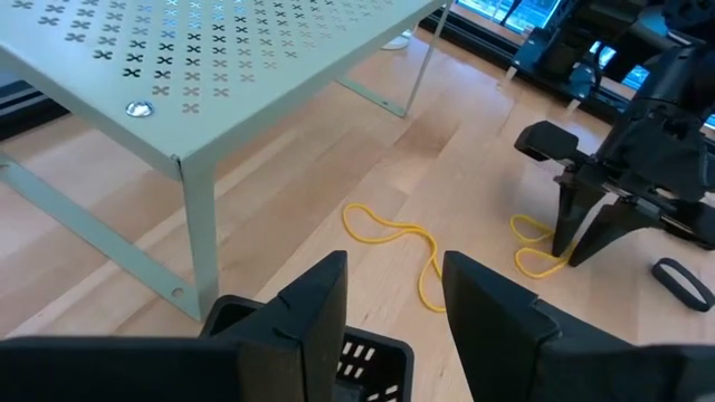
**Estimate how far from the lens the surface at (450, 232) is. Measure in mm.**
338 millimeters

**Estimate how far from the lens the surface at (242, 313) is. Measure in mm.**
197 millimeters

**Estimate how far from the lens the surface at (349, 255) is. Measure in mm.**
296 millimeters

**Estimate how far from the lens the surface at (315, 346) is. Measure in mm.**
66 millimeters

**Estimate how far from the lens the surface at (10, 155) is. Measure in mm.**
277 millimeters

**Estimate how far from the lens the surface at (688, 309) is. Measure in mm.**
349 millimeters

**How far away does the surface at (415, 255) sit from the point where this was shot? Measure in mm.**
312 millimeters

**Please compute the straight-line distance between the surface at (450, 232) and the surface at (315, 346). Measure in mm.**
287 millimeters

